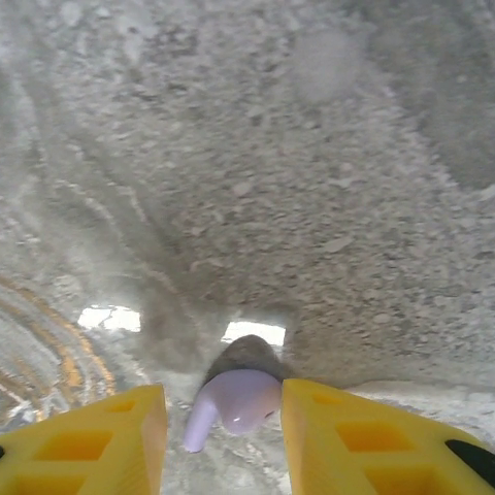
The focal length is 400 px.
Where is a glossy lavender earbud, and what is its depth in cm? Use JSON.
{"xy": [241, 396], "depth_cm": 9.6}
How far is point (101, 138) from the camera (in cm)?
8.3
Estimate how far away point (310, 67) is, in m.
0.072
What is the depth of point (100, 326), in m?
0.100
